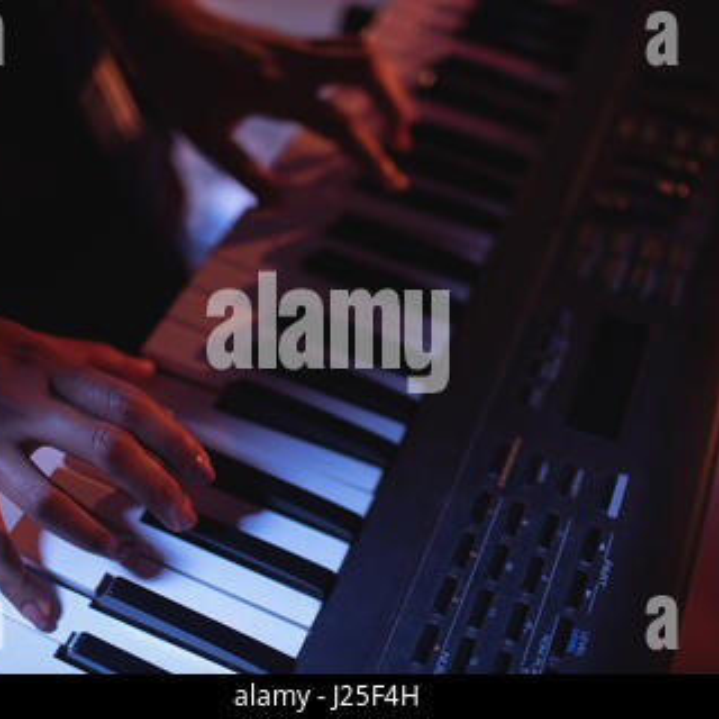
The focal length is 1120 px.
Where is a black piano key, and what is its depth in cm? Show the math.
Position in the image: (187, 628)
Endpoints: (97, 589), (290, 670)
Size in the image = sqrt((290 - 97)**2 + (670 - 589)**2) = 209 px
Real size ~ 8.0 cm
Distance from the camera = focal length * real size / size in the image = 1120 * 8.0 / 209 = 42.9 cm
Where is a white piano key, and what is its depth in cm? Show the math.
Position in the image: (178, 547)
Endpoints: (37, 459), (313, 621)
Size in the image = sqrt((313 - 37)**2 + (621 - 459)**2) = 320 px
Real size ~ 12.6 cm
Distance from the camera = focal length * real size / size in the image = 1120 * 12.6 / 320 = 44.1 cm
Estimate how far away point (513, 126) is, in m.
0.596
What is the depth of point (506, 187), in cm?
56.7
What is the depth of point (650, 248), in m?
0.515
